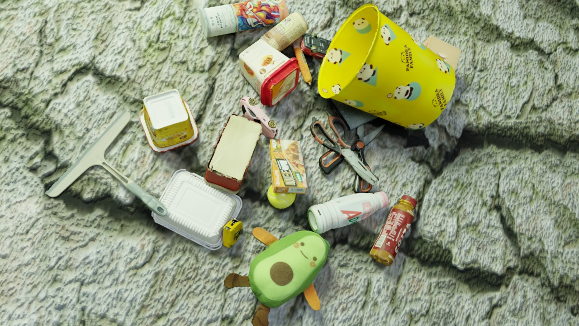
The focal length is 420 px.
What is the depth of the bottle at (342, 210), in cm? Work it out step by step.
Edge pixels: (309, 222), (387, 197)
Real span: about 19.7 cm
Span in the image = sqrt((387 - 309)^2 + (222 - 197)^2) = 82 px
Depth = focal length * real span / span in the image = 420 * 19.7 / 82 = 100.9 cm
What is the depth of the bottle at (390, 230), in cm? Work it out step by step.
Edge pixels: (411, 196), (378, 262)
Real span: about 17.9 cm
Span in the image = sqrt((411 - 378)^2 + (262 - 196)^2) = 74 px
Depth = focal length * real span / span in the image = 420 * 17.9 / 74 = 101.6 cm
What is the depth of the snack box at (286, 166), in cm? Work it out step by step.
Edge pixels: (286, 139), (290, 193)
Real span: about 12.4 cm
Span in the image = sqrt((290 - 286)^2 + (193 - 139)^2) = 54 px
Depth = focal length * real span / span in the image = 420 * 12.4 / 54 = 96.4 cm
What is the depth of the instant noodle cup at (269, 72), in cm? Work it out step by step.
Edge pixels: (252, 44), (288, 93)
Real span: about 14.9 cm
Span in the image = sqrt((288 - 252)^2 + (93 - 44)^2) = 61 px
Depth = focal length * real span / span in the image = 420 * 14.9 / 61 = 102.6 cm
